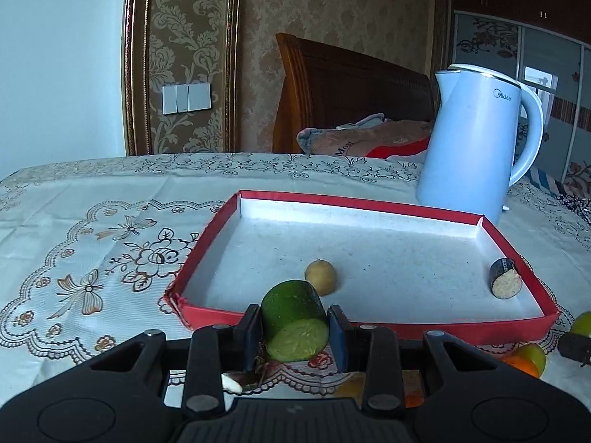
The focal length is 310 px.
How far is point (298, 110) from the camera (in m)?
1.15
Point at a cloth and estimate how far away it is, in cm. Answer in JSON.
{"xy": [68, 276], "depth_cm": 25.1}
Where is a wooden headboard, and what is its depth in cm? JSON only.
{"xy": [332, 86], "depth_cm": 128.5}
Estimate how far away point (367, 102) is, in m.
1.52
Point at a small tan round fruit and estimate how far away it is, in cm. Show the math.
Location: (321, 275)
Edge pixels: (310, 263), (334, 290)
Size in the image = sqrt((334 - 310)^2 + (290 - 263)^2) = 36 px
Physical size: about 3.0 cm
Distance from the camera = focal length * physical size / size in the image = 310 * 3.0 / 36 = 25.8 cm
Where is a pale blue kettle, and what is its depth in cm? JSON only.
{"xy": [468, 174], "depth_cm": 38.8}
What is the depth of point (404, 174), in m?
0.58
